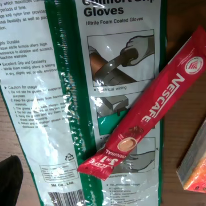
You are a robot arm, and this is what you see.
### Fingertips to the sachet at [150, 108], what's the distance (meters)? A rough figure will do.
Around 0.07 meters, I'd say.

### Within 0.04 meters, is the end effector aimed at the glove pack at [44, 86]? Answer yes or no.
no

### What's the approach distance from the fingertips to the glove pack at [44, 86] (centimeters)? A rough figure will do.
6 centimeters along the approach axis.

